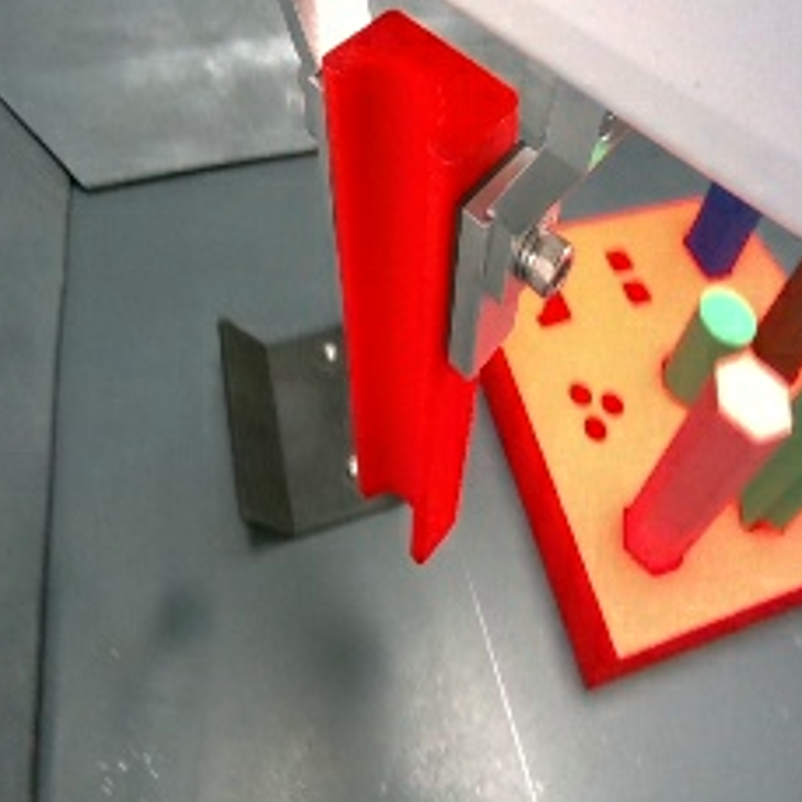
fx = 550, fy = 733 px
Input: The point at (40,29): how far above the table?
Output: 3.3in
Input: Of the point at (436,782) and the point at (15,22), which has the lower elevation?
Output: The point at (436,782)
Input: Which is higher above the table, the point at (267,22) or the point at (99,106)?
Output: The point at (267,22)
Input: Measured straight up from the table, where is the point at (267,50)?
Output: 2.2in
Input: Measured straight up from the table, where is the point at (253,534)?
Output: 0.0in
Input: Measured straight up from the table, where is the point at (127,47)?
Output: 2.7in
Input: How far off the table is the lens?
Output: 12.8in
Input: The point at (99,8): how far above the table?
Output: 3.5in
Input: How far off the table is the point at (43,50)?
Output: 2.9in
